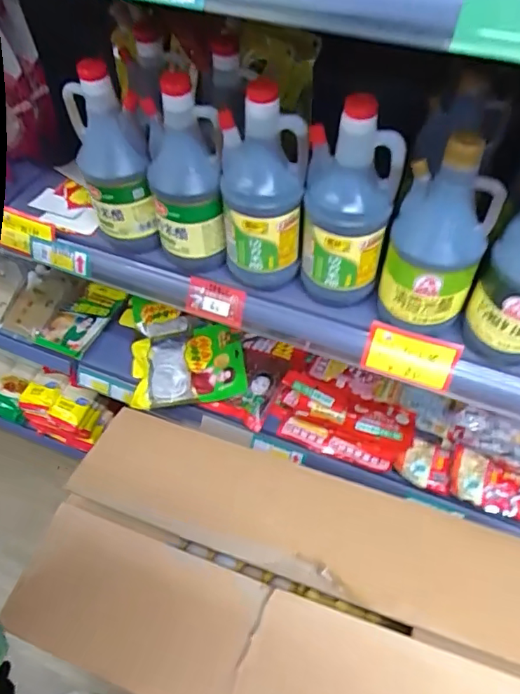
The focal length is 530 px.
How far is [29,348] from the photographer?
101.2cm

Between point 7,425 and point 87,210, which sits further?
point 7,425

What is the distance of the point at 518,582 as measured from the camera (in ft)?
1.94

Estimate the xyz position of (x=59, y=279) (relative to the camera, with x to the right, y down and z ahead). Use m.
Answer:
(-0.420, -0.141, 1.105)

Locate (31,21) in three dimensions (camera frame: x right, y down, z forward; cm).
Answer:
(-31.2, -44.6, 72.3)

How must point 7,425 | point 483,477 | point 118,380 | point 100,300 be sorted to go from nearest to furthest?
point 483,477
point 118,380
point 100,300
point 7,425

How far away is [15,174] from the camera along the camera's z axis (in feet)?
2.53

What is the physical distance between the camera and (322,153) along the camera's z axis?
0.50 meters

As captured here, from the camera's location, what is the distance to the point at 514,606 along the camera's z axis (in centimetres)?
57.5

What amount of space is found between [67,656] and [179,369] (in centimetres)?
47.0

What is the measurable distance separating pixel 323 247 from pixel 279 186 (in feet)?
0.25

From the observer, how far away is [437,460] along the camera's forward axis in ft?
2.72

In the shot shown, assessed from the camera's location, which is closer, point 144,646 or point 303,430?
point 144,646

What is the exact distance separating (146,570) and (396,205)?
19.37 inches

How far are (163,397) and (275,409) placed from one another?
0.640 ft

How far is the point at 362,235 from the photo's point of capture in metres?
0.51

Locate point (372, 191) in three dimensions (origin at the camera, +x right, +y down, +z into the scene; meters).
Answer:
(0.106, -0.147, 0.500)

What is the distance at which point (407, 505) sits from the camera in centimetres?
66.6

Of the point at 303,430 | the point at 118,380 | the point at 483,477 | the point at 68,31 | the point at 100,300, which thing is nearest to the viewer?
the point at 68,31

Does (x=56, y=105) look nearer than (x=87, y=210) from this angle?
No

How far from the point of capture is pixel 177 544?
24.92 inches

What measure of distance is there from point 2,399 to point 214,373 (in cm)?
66.0

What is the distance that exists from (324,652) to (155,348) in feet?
1.91
